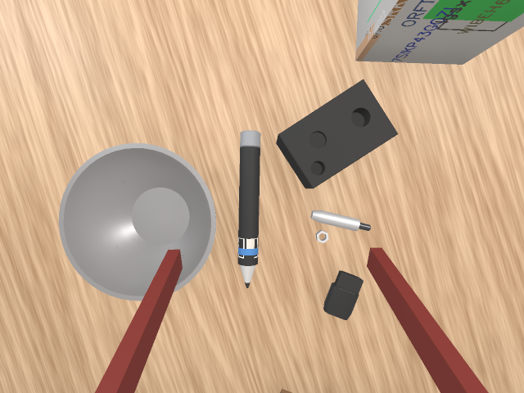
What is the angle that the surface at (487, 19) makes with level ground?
~90 degrees
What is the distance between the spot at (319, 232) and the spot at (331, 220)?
~0.6 inches
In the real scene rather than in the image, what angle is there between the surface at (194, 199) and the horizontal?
~49 degrees
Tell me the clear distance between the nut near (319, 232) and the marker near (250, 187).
~2.0 inches
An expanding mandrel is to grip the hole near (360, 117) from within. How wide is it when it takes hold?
~0.5 inches
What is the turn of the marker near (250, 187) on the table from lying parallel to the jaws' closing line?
~89 degrees
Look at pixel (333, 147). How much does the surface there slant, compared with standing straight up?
~90 degrees
